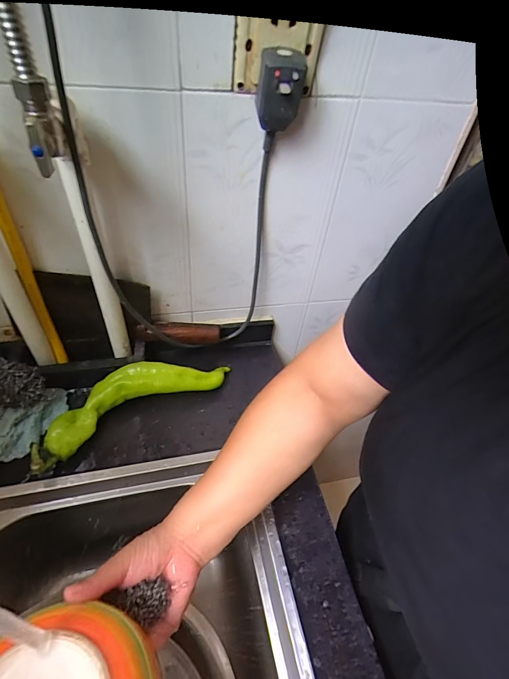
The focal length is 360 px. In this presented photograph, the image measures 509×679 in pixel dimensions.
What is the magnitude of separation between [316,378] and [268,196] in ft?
0.801

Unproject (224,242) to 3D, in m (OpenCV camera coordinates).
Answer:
(-0.042, -0.133, 0.493)

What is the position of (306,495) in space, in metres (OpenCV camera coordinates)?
(0.066, 0.199, 0.460)

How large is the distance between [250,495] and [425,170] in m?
0.471

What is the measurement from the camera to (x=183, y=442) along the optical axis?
495 millimetres

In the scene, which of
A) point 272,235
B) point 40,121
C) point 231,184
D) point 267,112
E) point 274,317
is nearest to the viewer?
point 40,121

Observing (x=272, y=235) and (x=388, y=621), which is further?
(x=272, y=235)

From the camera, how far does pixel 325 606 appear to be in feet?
1.250

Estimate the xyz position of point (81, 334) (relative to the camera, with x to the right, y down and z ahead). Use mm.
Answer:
(-264, -7, 548)

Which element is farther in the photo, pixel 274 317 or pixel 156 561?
pixel 274 317

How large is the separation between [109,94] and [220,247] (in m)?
0.207

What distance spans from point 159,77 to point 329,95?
18.4 cm

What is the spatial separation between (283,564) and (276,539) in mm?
26

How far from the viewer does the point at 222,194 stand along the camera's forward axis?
17.38 inches

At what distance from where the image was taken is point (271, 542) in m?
0.413

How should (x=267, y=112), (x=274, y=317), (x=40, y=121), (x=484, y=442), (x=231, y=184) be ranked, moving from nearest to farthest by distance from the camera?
(x=484, y=442)
(x=40, y=121)
(x=267, y=112)
(x=231, y=184)
(x=274, y=317)

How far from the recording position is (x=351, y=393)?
33.3cm

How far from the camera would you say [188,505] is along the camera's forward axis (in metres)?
0.355

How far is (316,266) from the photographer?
1.845 feet

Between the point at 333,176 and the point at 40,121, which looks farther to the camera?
the point at 333,176

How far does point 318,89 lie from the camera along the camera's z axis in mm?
391

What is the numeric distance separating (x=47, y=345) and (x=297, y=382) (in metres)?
0.384

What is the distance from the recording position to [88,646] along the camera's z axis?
0.239 m
